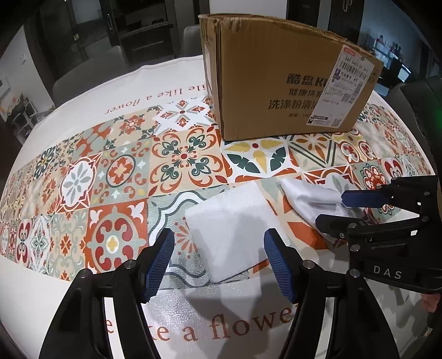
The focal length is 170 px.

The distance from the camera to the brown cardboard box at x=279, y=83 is 5 inches.
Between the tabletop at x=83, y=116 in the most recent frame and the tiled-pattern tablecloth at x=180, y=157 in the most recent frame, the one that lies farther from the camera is the tabletop.
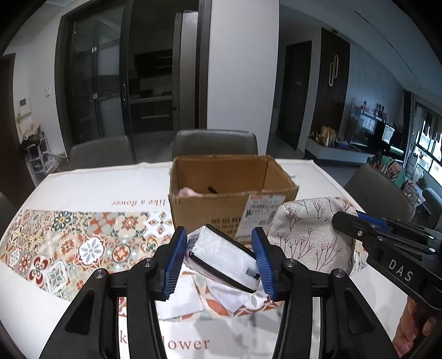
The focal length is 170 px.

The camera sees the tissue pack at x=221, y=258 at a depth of 4 inches.
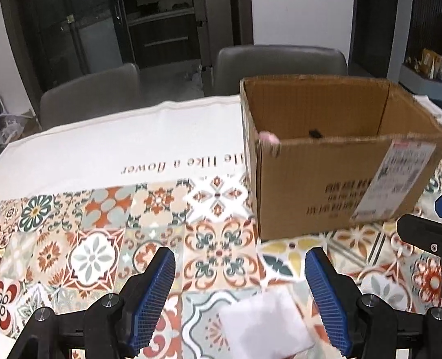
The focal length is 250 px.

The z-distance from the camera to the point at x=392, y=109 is 12 inches.
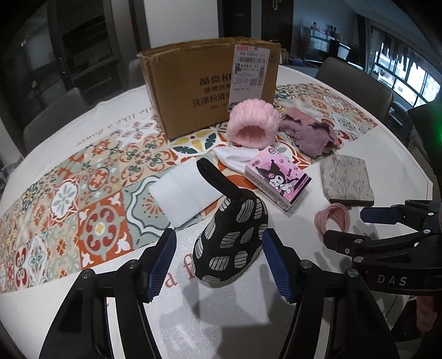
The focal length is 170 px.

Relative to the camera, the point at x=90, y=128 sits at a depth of 14 inches.
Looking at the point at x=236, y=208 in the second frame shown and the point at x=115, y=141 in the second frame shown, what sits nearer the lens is the point at x=236, y=208 in the second frame shown.
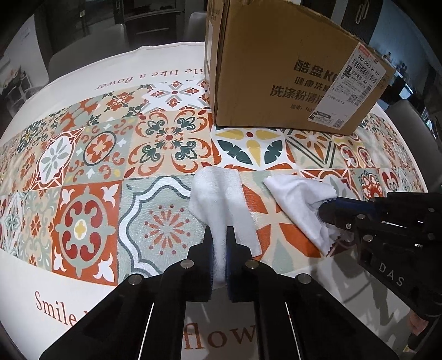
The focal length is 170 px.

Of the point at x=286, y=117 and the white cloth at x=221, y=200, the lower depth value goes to the white cloth at x=221, y=200.
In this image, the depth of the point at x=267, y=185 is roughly 6 inches.
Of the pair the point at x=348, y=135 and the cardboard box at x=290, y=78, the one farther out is the point at x=348, y=135.
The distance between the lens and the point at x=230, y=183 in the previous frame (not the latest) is 4 inches.
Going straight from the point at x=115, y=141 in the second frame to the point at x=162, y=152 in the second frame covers 71 inches.
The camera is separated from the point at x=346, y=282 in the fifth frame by 5 inches.
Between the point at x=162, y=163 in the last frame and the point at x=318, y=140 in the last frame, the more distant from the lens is the point at x=318, y=140 in the last frame.
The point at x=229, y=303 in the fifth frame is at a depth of 4 inches.
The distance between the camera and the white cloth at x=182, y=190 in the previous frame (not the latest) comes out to 8 inches.
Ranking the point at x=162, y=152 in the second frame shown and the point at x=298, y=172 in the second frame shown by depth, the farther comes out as the point at x=162, y=152 in the second frame shown.
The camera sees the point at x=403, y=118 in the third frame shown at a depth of 11 inches.
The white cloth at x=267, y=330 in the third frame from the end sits 9 inches from the camera.
